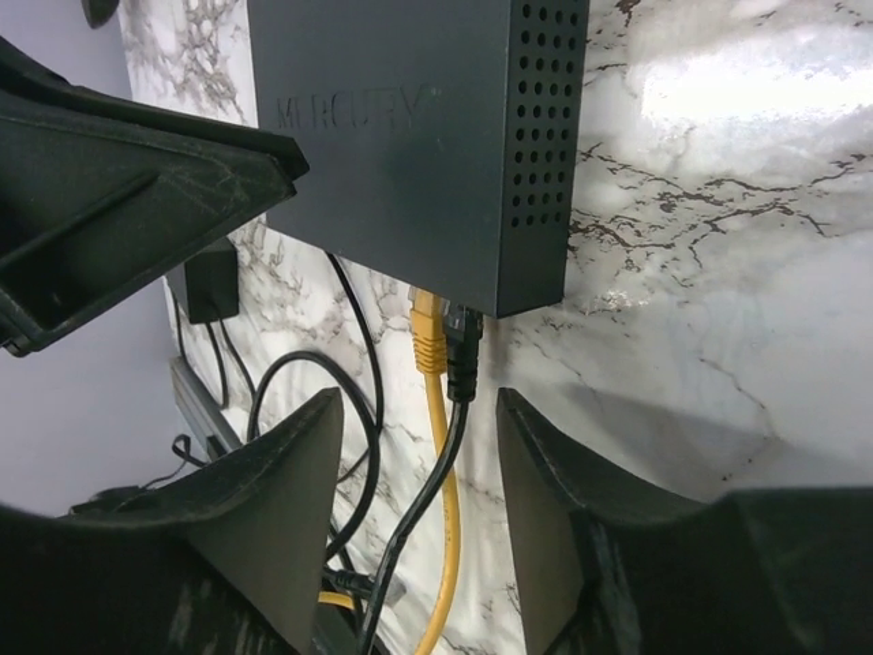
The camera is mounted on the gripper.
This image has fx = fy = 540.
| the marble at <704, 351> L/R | Right |
